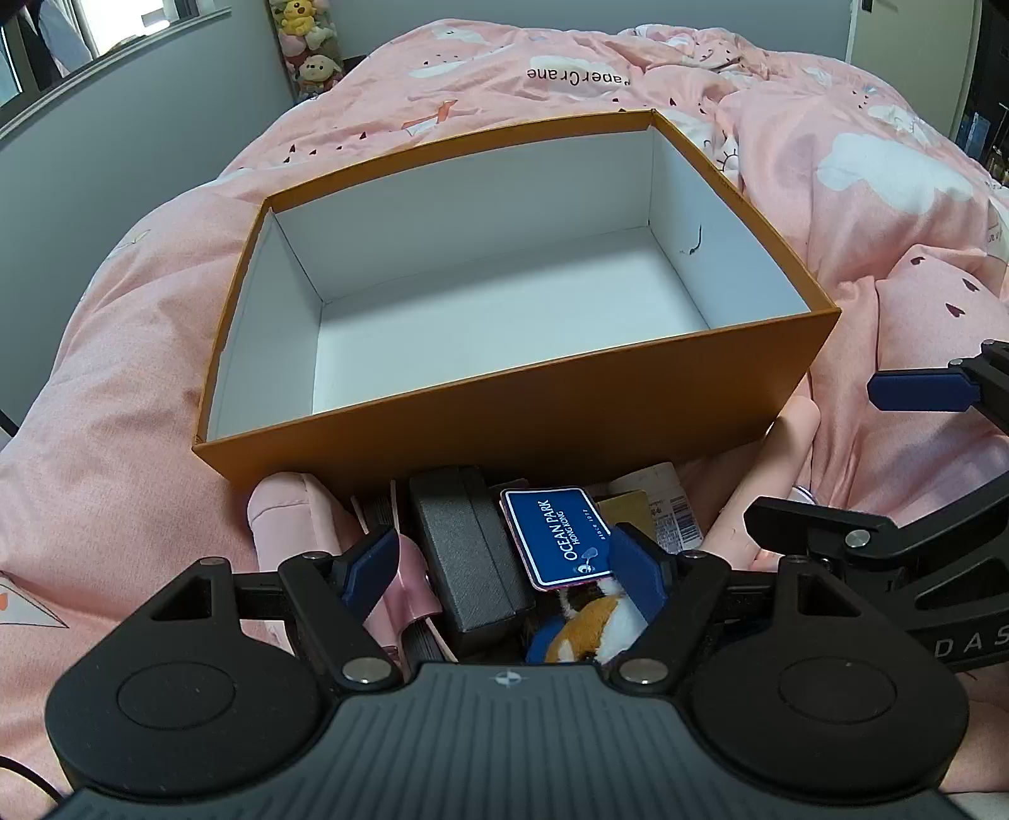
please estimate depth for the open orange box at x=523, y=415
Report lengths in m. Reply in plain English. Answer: From the lens, the open orange box at x=523, y=415 is about 0.180 m away.
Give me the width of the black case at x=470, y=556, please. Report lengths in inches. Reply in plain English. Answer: In reality, the black case at x=470, y=556 is 1.4 in wide.
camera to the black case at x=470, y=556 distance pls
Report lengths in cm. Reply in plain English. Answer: The black case at x=470, y=556 is at a depth of 18.2 cm.
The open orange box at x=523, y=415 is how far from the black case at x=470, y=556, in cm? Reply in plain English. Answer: A straight line from the black case at x=470, y=556 to the open orange box at x=523, y=415 would be 6.0 cm long.
